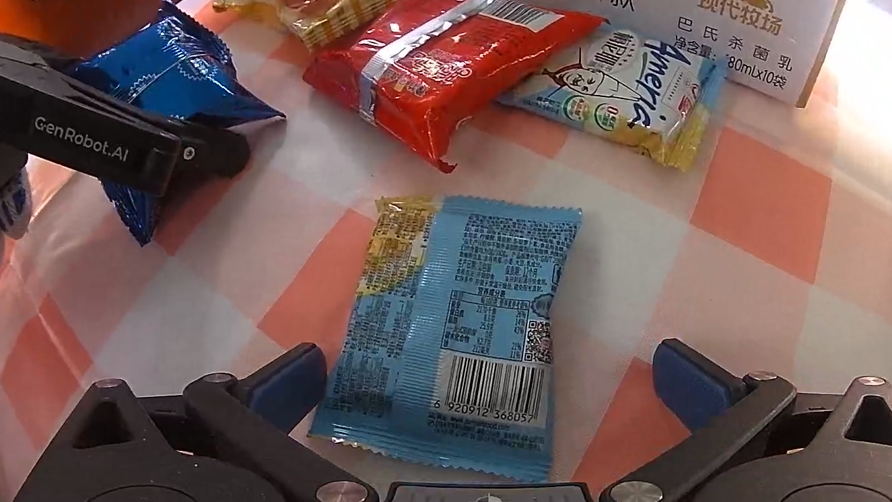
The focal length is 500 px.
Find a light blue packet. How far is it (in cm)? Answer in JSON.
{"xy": [443, 372], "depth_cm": 13.5}
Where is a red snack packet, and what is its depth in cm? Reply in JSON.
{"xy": [447, 47], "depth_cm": 17.9}
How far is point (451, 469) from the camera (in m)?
0.134
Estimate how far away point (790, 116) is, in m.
0.202
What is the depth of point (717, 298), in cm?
16.0
